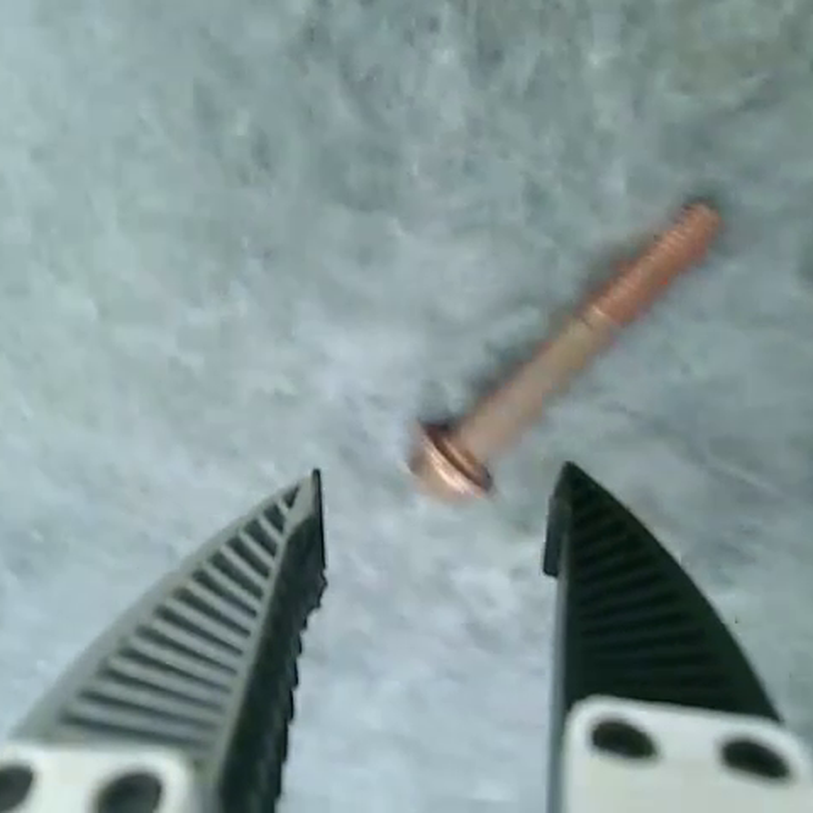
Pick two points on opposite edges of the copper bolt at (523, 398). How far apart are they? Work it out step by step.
Actual size ≈ 7.2 cm
Edges: (420, 483), (711, 247)
Apparent size = √((711 − 420)² + (483 − 247)²) = 375 px
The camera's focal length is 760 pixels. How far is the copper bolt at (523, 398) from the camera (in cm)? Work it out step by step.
Depth = focal length × actual size / apparent size = 760 × 7.2 / 375 = 14.6 cm
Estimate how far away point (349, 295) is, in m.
0.14
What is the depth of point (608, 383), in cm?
15.3
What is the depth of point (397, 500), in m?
0.16
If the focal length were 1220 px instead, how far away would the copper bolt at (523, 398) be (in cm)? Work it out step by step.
Depth = focal length × actual size / apparent size = 1220 × 7.2 / 375 = 23.4 cm
